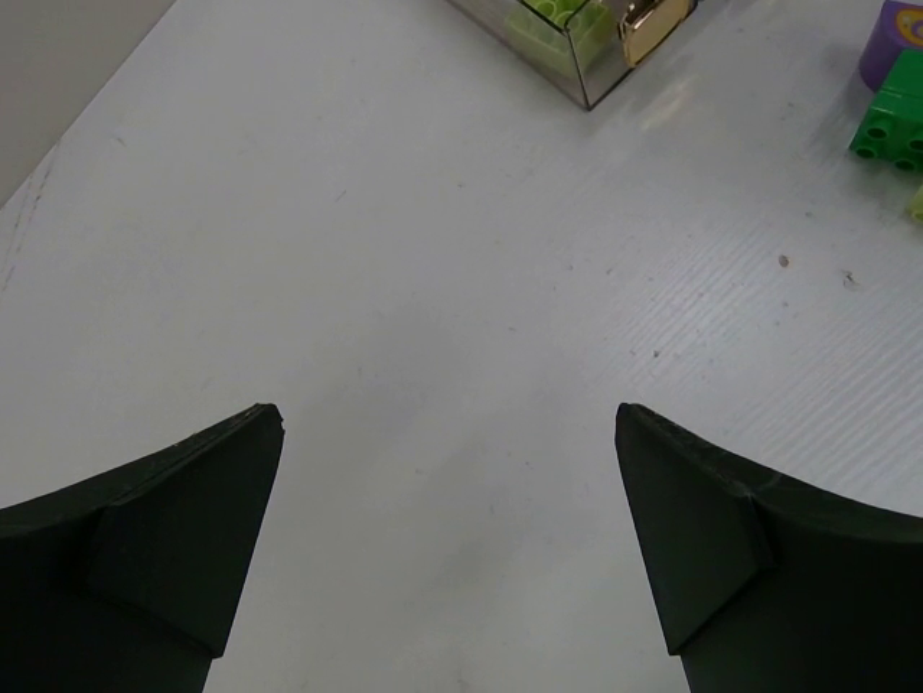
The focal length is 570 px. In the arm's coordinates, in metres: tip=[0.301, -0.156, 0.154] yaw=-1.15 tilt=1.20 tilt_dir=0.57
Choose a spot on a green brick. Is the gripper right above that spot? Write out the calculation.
Green brick: at (889, 136)
Going straight down, the gripper lands at: (560, 460)
Offset right in the image ~ 0.152 m
Offset up in the image ~ 0.125 m
Image right, in the arm's axes = (cos(yaw), sin(yaw)) = (cos(-1.15), sin(-1.15)) = (0.408, -0.913)
Image up, in the arm's axes = (-sin(yaw), cos(yaw)) = (0.913, 0.408)
Move = offset right * image right + offset up * image up = 0.152 * (0.408, -0.913) + 0.125 * (0.913, 0.408) = (0.176, -0.088) m
New position = tip + move = (0.301, -0.156) + (0.176, -0.088) = (0.477, -0.244) m
Distance to move = sqrt(0.176**2 + (-0.088)**2) = 0.197 m
Lined up (within 0.02 m)? 0.197 >= 0.02, so no
